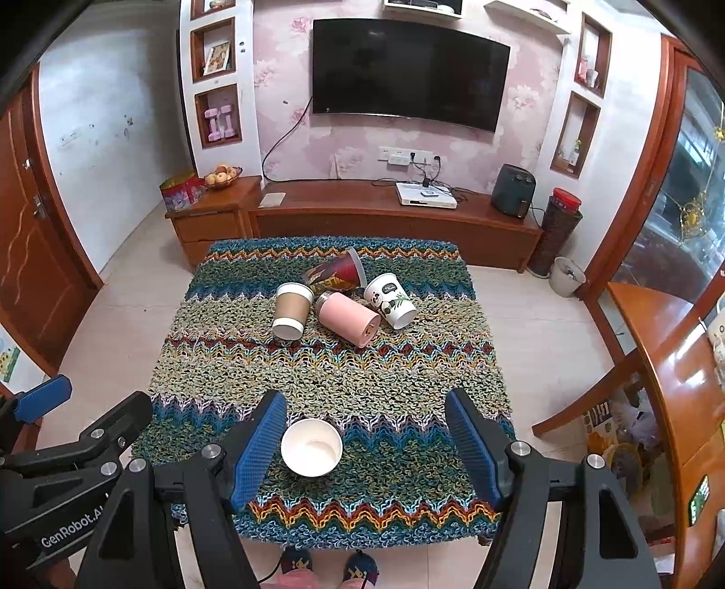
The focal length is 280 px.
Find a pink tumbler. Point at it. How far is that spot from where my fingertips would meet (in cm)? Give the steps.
Where the fingertips would meet: pixel (369, 397), depth ≈ 12.9 cm
Pink tumbler: pixel (343, 316), depth ≈ 45.8 cm
Ahead = object depth − fingertip depth = 45.8 − 12.9 = 32.9 cm
Right of the fingertips ≈ -3.9 cm
Down from the fingertips ≈ -4.3 cm
Straight-line distance = √(ahead² + right² + down²) = √(32.9² + (-3.9)² + (-4.3)²) = 33.4 cm
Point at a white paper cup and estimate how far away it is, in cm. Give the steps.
Location: (384, 293)
Edges: (374, 278), (405, 326)
Apparent size = √((405 − 374)² + (326 − 278)²) = 57 px
Real size ≈ 10.1 cm
Distance from the camera = focal length × real size / apparent size = 280 × 10.1 / 57 = 49.6 cm
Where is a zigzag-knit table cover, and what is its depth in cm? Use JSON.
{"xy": [398, 485], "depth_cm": 34.2}
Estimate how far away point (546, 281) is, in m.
1.67
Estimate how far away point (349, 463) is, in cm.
36.1
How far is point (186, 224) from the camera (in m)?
1.25
